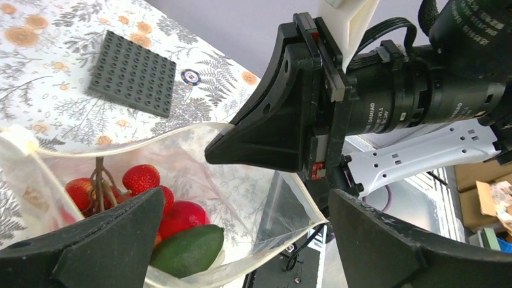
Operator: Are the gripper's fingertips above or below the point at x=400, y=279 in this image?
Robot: above
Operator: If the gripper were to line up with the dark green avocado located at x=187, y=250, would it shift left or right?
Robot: left
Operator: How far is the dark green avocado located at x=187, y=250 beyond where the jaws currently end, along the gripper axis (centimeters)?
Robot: 3.3
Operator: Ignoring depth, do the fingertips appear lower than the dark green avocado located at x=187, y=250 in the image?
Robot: no
